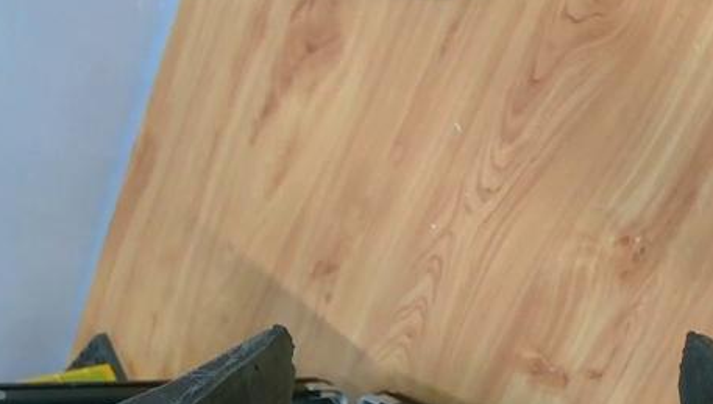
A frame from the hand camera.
> Camera-to-pixel (16, 53) range?
A. 554 mm
B. 261 mm
C. 123 mm
D. 1175 mm
A
> Depth of pixel (144, 211) from the viewer?
A. 629 mm
B. 354 mm
C. 199 mm
A
> Give me the depth of pixel (414, 362).
A. 442 mm
B. 108 mm
C. 219 mm
A
> Tell me how far into the scene pixel (205, 56) sits, measured from the camera.
A. 583 mm
B. 295 mm
C. 1155 mm
D. 2288 mm
A
> Tell me the distance from the viewpoint to pixel (2, 364).
A. 967 mm
B. 662 mm
B
